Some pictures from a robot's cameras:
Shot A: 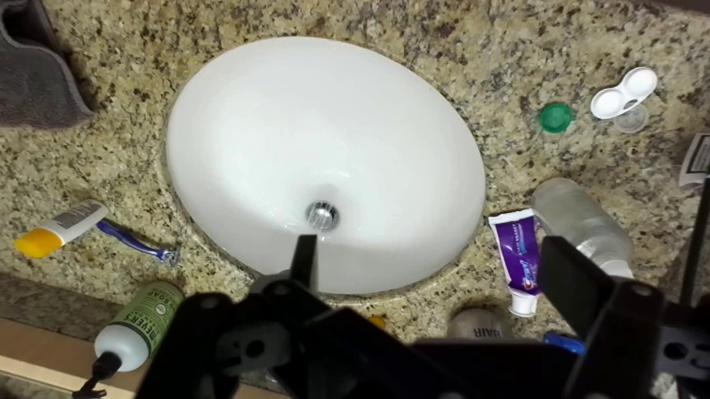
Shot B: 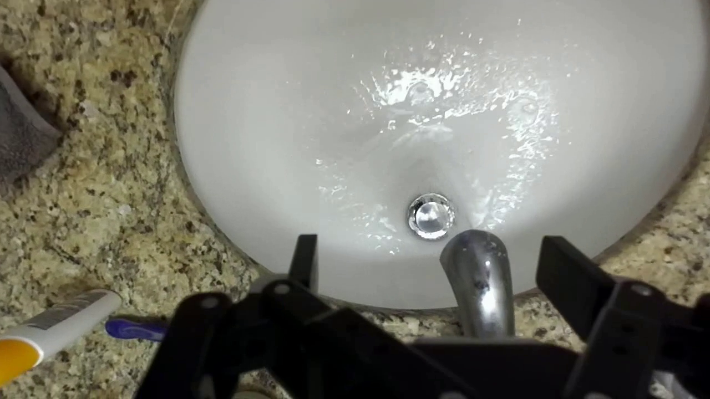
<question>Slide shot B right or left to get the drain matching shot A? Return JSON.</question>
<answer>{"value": "left"}</answer>
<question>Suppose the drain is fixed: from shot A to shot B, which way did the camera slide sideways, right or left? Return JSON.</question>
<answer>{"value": "left"}</answer>
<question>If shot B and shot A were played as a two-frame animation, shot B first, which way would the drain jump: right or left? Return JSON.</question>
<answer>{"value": "left"}</answer>
